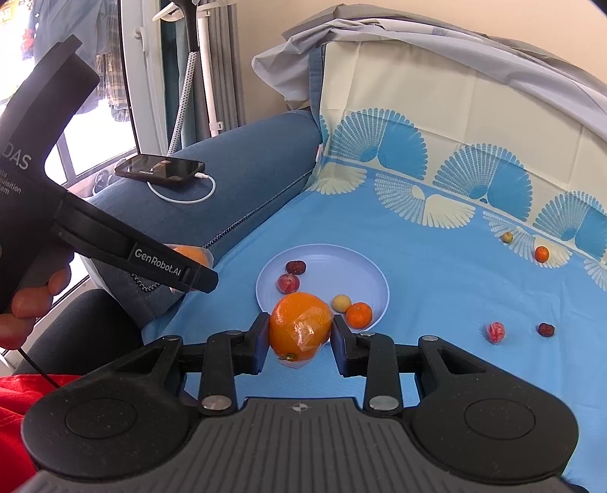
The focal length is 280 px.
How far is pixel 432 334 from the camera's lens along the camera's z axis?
1.222ft

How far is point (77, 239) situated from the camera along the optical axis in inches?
3.76

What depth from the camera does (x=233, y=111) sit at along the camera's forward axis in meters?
1.034

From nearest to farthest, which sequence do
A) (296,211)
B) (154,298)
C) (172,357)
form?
1. (172,357)
2. (154,298)
3. (296,211)

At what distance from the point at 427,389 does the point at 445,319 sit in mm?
377

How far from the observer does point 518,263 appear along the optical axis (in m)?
0.476

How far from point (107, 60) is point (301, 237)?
1.996m

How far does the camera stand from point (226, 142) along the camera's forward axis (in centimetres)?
54.1

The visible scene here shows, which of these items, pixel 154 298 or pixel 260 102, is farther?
pixel 260 102

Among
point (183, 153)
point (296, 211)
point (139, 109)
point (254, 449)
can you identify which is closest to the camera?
point (254, 449)

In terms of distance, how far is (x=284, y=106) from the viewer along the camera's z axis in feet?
3.246

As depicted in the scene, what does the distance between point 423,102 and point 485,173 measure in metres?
0.233

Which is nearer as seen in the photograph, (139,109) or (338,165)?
(338,165)

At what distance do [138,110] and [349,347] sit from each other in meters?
1.253

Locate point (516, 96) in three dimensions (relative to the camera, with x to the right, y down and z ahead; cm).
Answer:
(51.1, -37.8, 45.1)

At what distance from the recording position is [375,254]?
51.9cm

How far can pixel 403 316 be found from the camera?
0.402 metres

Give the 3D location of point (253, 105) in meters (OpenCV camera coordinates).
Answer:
(-0.205, -0.621, 1.057)

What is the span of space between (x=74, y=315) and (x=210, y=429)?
1.313ft

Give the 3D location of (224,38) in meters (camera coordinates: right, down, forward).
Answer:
(-0.296, -0.827, 0.818)

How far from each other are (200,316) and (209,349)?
338mm

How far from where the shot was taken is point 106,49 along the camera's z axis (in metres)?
1.149

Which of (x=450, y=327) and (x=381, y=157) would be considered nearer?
(x=450, y=327)
